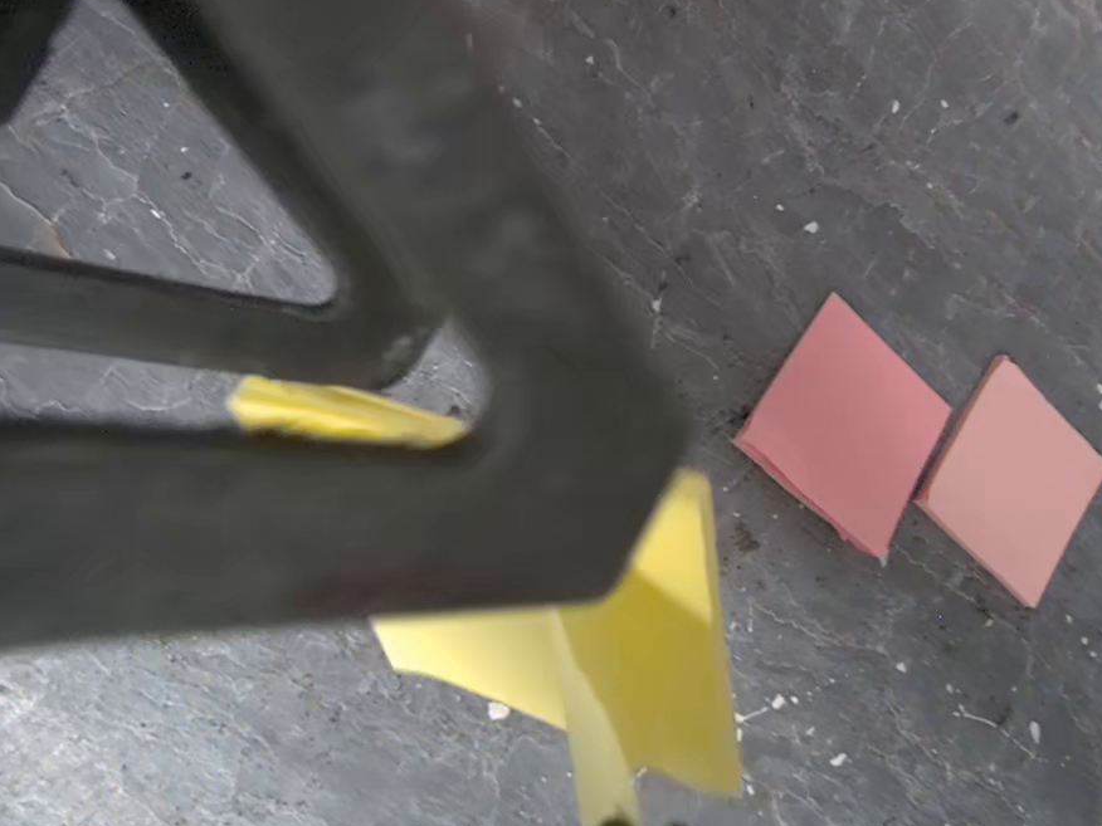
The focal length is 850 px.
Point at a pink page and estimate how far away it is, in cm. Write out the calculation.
Position in the image: (842, 433)
Edge pixels: (776, 374), (921, 472)
Size in pixels = √((921 - 776)² + (472 - 374)²) = 175 px
Physical size ≈ 7.7 cm
Depth = focal length × physical size / size in pixels = 850 × 7.7 / 175 = 37.4 cm
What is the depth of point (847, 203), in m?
0.366
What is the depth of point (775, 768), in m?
0.341
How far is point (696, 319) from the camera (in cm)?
33.9
